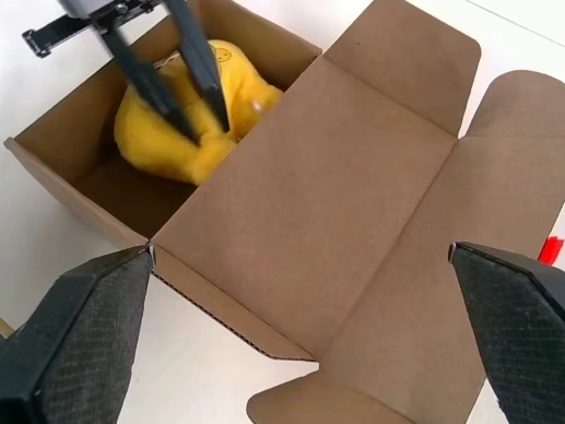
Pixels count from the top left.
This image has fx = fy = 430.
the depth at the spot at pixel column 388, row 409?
That's 19.8cm.
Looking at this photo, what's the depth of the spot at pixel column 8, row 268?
I'd estimate 28.5cm.
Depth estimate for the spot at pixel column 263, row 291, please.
23.4cm, roughly.
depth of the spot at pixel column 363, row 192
Roughly 26.4cm from the viewpoint.
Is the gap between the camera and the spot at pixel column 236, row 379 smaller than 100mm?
Nope
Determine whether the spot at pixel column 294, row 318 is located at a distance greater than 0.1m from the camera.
Yep
